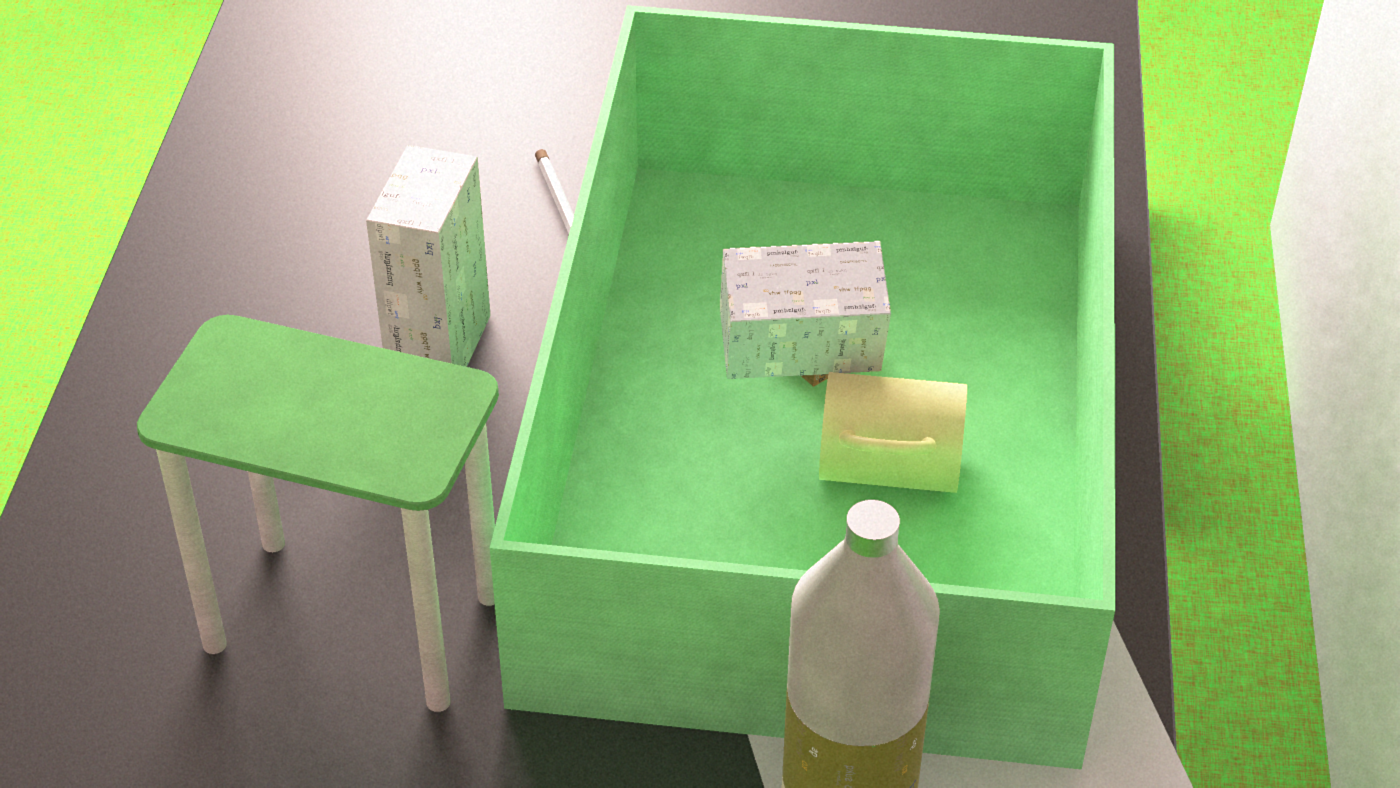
> What's the length of the vector from the mug @ (893, 432) to point (746, 562)?
A: 0.09 m
B: 0.06 m
C: 0.23 m
D: 0.14 m
D: 0.14 m
> Determine whether the mug @ (893, 432) or the pencil @ (555, 187) is closer to the camera.
A: the pencil
B: the mug
B: the mug
> If you measured straight from point (456, 679) to the box @ (804, 309) with a ruler, what would you get?
A: 0.37 m
B: 0.60 m
A: 0.37 m
> How far back from the lens is the box @ (804, 309)?
A: 3.60 m
B: 1.67 m
B: 1.67 m
> Work out how far point (895, 8) is from the camera's viewpoint.
A: 4.78 m
B: 10.49 m
C: 2.18 m
C: 2.18 m
